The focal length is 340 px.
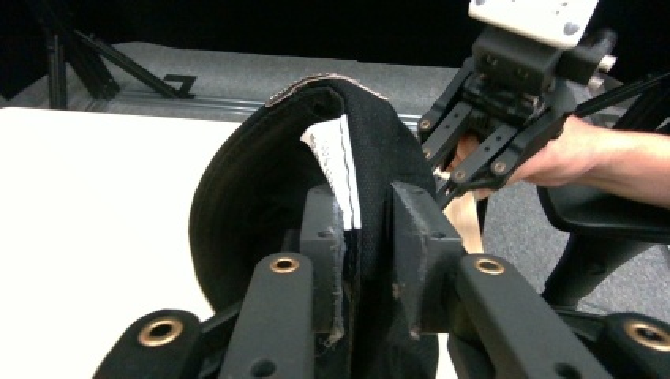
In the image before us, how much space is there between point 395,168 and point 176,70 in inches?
63.62

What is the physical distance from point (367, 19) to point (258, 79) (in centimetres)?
67.6

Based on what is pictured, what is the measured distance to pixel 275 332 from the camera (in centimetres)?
5.4

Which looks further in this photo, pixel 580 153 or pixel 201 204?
pixel 580 153

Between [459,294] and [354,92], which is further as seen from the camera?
[354,92]

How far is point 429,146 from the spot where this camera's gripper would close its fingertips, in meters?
0.13

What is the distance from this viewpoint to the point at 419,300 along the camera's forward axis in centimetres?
7.7

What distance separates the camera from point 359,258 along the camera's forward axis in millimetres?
89

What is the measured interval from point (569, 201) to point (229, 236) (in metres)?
0.35

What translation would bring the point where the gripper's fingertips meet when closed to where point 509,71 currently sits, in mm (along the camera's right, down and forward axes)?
(95, -78, 91)

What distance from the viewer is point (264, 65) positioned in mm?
1493

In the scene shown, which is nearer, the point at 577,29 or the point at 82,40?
the point at 577,29

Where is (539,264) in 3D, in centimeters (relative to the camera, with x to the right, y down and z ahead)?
(64.6, 23.6, 107.7)

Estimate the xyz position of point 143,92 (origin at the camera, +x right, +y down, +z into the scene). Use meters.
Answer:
(-0.781, -0.397, 1.385)

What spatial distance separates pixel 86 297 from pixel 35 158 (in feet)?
0.69

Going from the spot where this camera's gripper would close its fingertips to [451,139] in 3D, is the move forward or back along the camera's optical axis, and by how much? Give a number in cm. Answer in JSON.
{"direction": "forward", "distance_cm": 11.6}

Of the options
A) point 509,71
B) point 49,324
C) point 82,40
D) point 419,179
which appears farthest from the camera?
point 82,40

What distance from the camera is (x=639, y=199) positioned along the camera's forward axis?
1.062 ft

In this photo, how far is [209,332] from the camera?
6.2 cm

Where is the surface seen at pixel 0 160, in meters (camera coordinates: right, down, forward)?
(-0.389, -0.034, 0.396)

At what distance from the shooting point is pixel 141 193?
0.37 metres

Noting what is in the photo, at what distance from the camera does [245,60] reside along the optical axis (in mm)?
1513

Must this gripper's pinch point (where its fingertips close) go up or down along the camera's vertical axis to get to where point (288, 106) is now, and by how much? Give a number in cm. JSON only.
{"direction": "up", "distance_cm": 3.3}

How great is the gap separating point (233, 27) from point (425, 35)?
1.790ft

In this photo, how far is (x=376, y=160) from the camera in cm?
9.9

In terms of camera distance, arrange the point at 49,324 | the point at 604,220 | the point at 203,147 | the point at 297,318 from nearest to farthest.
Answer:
the point at 297,318, the point at 49,324, the point at 604,220, the point at 203,147

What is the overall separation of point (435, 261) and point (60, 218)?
409 mm
